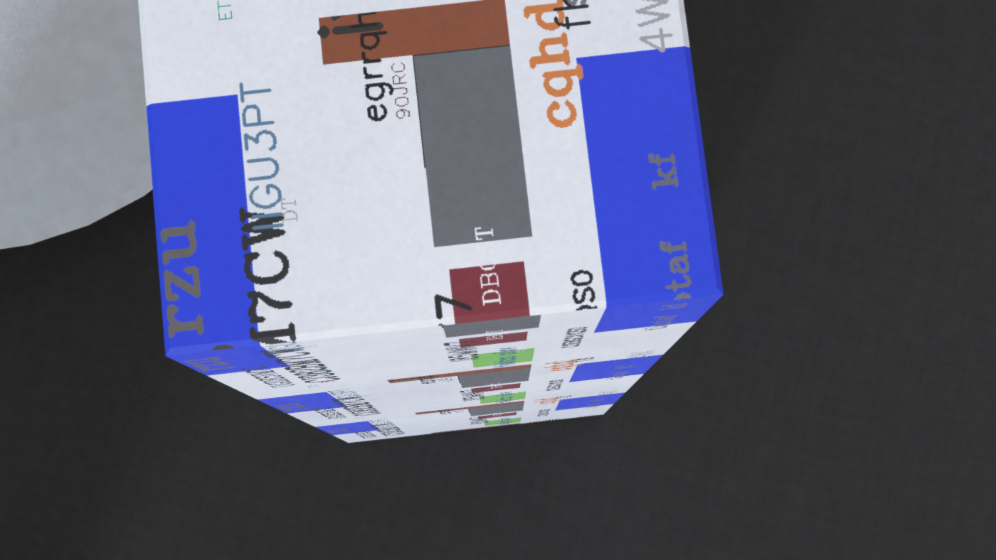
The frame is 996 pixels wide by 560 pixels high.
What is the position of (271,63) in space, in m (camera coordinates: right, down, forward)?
(-0.028, -0.026, 0.184)

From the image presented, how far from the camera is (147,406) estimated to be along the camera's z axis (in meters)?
0.39

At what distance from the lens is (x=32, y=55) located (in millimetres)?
405

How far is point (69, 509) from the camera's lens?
39.0 centimetres

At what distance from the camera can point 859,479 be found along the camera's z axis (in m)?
0.39

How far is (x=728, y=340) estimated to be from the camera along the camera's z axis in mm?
397

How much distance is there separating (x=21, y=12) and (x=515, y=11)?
0.856 ft

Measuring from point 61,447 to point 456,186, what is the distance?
0.24 m

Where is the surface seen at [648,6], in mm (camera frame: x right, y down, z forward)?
(18, -34, 185)

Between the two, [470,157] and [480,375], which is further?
[480,375]

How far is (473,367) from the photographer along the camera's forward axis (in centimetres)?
23.4

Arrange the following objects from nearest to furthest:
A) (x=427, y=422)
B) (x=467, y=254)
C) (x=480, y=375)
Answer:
(x=467, y=254)
(x=480, y=375)
(x=427, y=422)

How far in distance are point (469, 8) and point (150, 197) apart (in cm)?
23.6

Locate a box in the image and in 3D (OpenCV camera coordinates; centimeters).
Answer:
(426, 204), at (-0.9, -0.9, 18.1)

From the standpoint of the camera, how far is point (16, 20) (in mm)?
407

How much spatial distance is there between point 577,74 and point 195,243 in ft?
0.17

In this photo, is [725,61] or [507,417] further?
[725,61]

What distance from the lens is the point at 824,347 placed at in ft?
1.30
